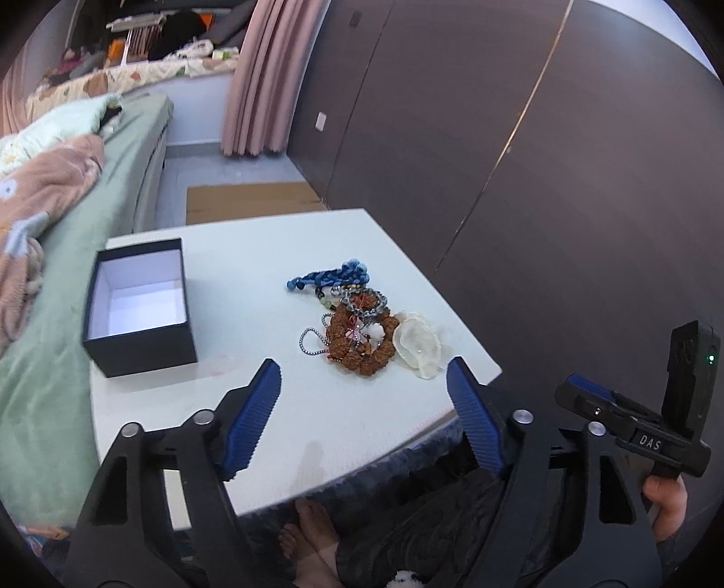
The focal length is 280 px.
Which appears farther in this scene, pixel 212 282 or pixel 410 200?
pixel 410 200

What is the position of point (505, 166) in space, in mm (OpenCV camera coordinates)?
(364, -316, 592)

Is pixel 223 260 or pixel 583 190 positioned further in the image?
pixel 583 190

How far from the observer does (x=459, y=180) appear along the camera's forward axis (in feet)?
2.36

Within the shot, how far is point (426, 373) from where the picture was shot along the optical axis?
0.967 ft

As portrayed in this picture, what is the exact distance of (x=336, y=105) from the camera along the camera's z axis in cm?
115.8

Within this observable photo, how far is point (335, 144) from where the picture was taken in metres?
1.21

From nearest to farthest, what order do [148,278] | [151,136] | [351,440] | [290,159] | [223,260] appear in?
[351,440], [148,278], [223,260], [151,136], [290,159]

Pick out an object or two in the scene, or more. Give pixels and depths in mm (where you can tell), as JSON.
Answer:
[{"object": "blue braided cord", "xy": [328, 276]}, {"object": "bed", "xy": [68, 217]}, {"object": "brown bead bracelet", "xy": [362, 342]}, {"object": "dark panelled wall", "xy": [521, 181], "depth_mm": 567}, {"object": "open black box", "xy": [138, 305], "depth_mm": 233}, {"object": "pale translucent pouch", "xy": [419, 346], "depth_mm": 299}]

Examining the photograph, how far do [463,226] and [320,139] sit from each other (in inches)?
39.61

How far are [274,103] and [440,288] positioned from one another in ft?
4.84

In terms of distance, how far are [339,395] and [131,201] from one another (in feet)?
2.03

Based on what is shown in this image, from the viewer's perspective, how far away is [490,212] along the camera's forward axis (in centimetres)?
66.0

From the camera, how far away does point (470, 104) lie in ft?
2.03

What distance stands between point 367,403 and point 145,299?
26.7cm

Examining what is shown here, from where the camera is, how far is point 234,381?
8.91 inches

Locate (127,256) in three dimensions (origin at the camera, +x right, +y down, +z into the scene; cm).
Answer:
(-25.0, -3.6, 21.6)

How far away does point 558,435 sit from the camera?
2.43 inches
